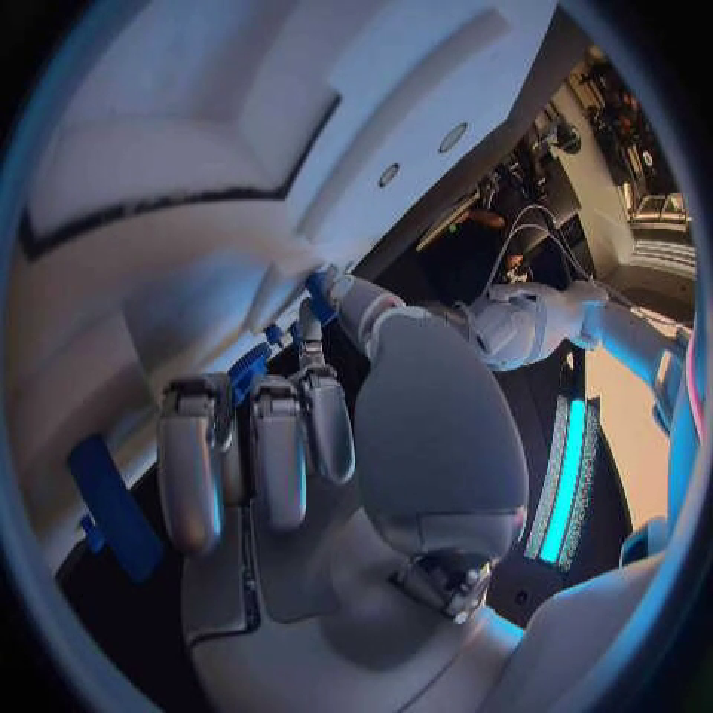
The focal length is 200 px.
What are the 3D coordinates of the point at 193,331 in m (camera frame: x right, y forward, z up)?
(-0.072, 0.075, 0.009)

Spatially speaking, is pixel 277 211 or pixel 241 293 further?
pixel 241 293

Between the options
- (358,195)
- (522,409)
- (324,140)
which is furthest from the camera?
(522,409)

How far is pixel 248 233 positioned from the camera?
0.06 metres

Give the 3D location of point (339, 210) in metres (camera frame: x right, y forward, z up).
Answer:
(-0.005, 0.080, 0.052)

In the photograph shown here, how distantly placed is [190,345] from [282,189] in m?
0.09

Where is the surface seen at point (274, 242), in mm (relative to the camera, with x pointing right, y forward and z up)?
(-34, 78, 40)

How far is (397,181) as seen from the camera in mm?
95

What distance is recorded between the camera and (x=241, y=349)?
6.04 inches

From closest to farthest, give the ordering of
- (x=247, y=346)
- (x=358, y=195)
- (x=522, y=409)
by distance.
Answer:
1. (x=358, y=195)
2. (x=247, y=346)
3. (x=522, y=409)

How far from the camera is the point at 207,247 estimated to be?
0.05 metres

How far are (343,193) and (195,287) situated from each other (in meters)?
0.06

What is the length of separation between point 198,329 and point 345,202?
0.268 ft

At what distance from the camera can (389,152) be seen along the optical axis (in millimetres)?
64

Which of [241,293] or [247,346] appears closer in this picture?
[241,293]

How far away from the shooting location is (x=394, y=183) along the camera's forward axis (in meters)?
0.10

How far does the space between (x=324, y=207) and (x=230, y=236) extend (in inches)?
1.61

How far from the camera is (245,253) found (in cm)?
6.8

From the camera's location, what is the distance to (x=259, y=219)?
0.195ft

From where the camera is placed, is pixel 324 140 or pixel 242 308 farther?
pixel 242 308

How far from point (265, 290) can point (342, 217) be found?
5.1cm

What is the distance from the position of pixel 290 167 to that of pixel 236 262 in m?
0.05

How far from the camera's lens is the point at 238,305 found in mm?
95
